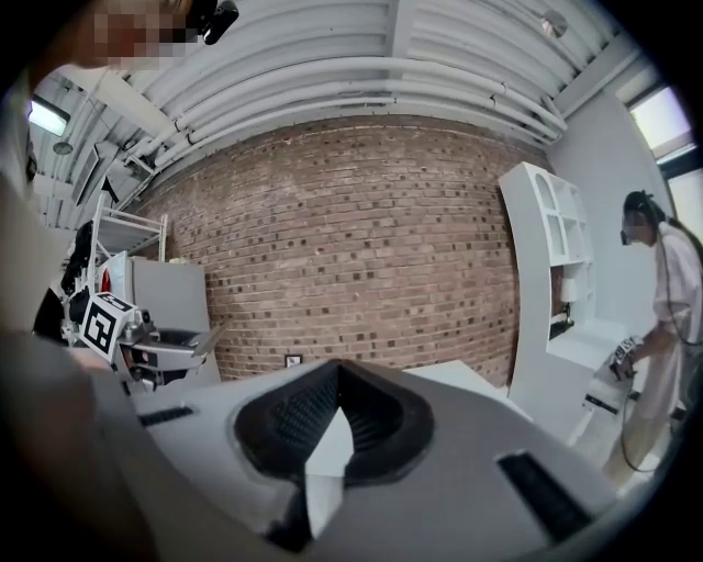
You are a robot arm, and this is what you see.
The surface at (x=245, y=211) lies at roughly 949 mm from the camera.
Checking the surface at (x=479, y=388) against the surface at (x=299, y=239), the farther from the camera turns out to be the surface at (x=299, y=239).
The surface at (x=430, y=348) is at a depth of 901 mm.
In camera coordinates, the surface at (x=454, y=283) has a depth of 896 mm.
